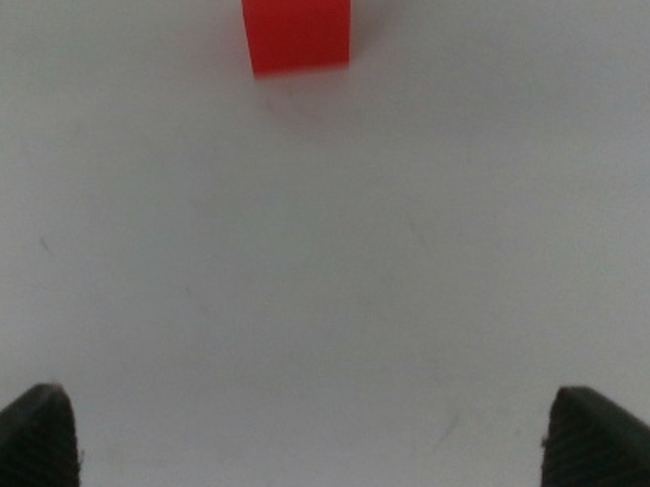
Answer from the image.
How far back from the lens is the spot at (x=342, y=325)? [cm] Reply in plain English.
The depth is 34.5 centimeters.
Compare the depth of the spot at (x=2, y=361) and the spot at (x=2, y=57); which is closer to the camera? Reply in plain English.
I'd say the spot at (x=2, y=361).
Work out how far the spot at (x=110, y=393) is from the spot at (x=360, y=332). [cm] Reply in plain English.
Looks like 11.3 centimeters.
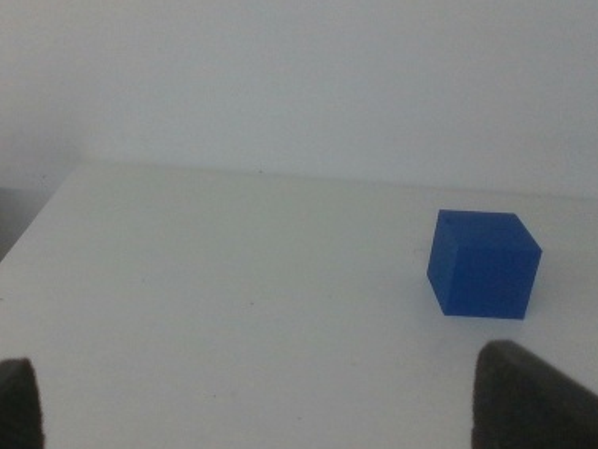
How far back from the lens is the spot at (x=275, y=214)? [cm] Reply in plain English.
The depth is 59.4 centimeters.
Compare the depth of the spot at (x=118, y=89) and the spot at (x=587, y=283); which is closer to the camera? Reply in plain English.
I'd say the spot at (x=587, y=283).
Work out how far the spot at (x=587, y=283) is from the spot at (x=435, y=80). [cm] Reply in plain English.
Looks like 20.5 centimeters.
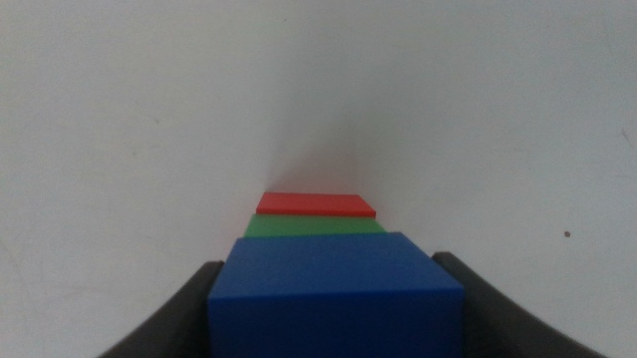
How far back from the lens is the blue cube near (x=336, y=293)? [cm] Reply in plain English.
The depth is 10.3 centimeters.
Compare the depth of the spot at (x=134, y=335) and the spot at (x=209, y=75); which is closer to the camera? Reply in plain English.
I'd say the spot at (x=134, y=335).
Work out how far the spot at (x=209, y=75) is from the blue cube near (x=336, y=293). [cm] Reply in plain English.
Looks like 16.5 centimeters.
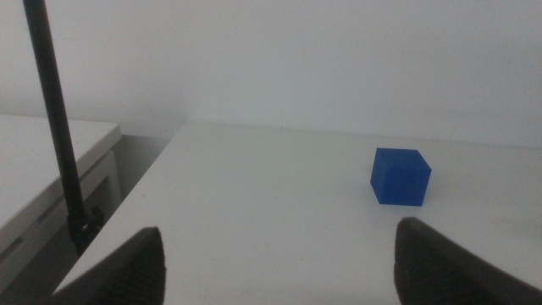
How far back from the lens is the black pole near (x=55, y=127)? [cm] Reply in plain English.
The depth is 44.1 centimeters.
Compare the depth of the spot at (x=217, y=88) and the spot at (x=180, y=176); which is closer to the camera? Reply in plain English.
I'd say the spot at (x=180, y=176).
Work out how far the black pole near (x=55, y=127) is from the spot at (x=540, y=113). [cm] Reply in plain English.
Looks like 69.2 centimeters.
